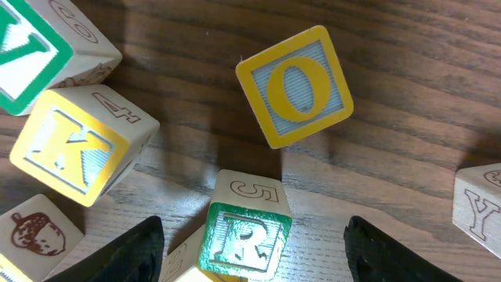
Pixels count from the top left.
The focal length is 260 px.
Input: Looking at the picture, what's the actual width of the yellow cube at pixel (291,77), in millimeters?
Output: around 29mm
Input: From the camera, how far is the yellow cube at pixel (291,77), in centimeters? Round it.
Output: around 8cm
